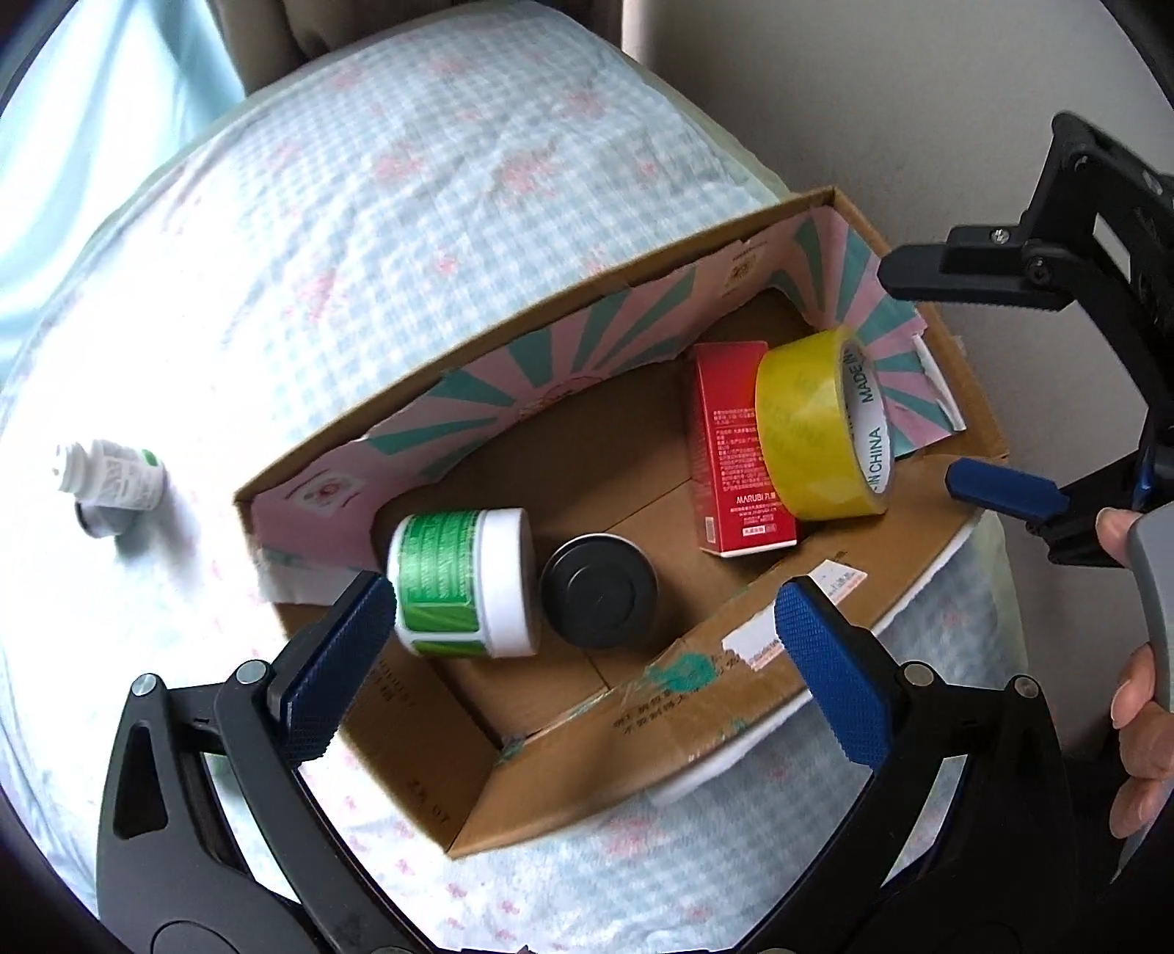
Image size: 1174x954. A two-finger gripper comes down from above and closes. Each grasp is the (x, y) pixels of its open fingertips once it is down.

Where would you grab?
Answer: [[515, 586], [674, 580]]

